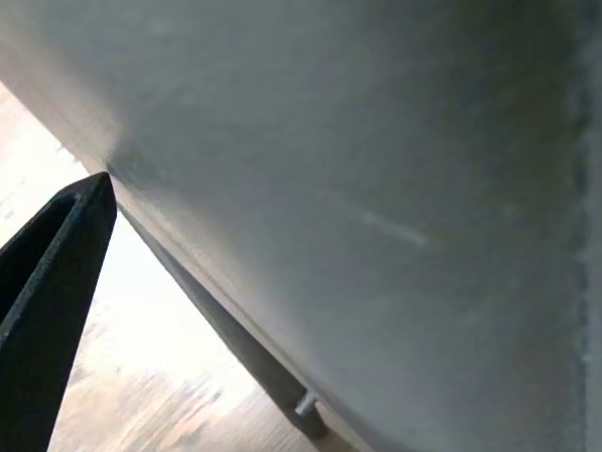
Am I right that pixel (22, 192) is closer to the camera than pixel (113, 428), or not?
No.
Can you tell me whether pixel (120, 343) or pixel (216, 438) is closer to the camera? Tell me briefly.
Closer: pixel (216, 438)
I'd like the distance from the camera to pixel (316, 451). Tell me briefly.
779 millimetres or so.
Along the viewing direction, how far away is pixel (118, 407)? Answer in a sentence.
Pixel (118, 407) sits about 894 millimetres away.
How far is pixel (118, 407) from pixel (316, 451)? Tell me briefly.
About 291 millimetres.
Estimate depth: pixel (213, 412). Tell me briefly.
About 846 millimetres from the camera.
